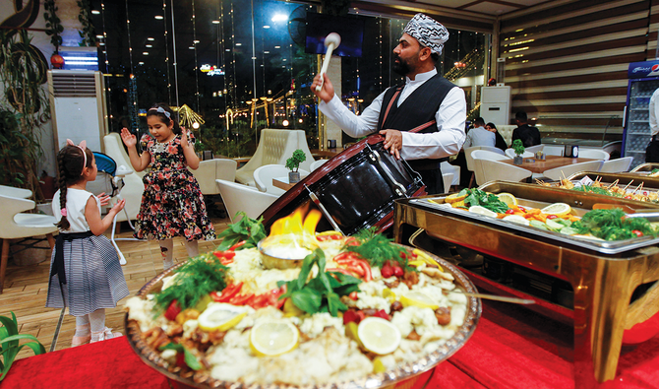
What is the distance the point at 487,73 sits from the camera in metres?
10.3

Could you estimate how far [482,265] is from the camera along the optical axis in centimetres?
123

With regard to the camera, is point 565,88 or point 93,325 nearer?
point 93,325

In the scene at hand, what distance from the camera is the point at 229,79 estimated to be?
7.58 meters

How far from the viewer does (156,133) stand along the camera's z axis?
276 cm

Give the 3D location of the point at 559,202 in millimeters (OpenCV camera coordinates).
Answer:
(803, 27, 1394)

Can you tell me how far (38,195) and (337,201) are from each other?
558 centimetres

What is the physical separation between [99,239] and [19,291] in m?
1.60

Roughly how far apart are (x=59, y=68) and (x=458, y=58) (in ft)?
27.9

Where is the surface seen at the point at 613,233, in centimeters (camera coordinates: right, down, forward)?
(62, 9, 88)

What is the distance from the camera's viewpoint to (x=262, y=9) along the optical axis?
7641 millimetres

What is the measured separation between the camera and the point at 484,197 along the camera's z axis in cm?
135

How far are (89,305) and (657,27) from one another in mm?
9708

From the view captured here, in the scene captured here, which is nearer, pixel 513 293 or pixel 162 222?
pixel 513 293

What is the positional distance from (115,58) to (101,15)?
0.68m

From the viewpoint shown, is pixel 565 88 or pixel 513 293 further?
pixel 565 88

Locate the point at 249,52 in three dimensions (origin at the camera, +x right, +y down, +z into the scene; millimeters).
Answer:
(-1544, -2728, 7680)

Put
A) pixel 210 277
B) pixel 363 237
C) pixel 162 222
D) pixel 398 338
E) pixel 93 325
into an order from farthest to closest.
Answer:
pixel 162 222 > pixel 93 325 > pixel 363 237 > pixel 210 277 > pixel 398 338

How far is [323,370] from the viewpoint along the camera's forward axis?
540mm

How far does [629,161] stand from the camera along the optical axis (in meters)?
4.58

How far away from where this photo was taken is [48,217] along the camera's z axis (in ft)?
11.4

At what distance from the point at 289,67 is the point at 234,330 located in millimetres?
7949

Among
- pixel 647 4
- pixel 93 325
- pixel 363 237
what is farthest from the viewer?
pixel 647 4
